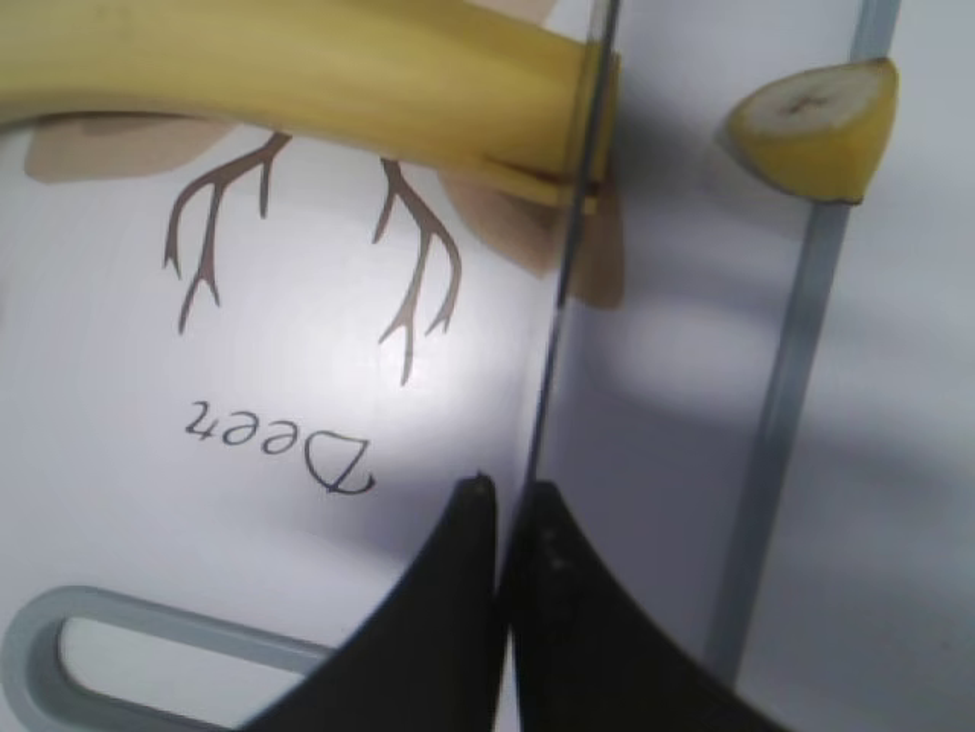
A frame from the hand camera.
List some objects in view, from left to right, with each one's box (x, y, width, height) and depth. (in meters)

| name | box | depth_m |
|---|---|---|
| yellow banana | [0, 0, 591, 206] | 0.137 |
| white cutting board | [0, 127, 553, 520] | 0.179 |
| yellow banana | [728, 58, 171, 146] | 0.142 |

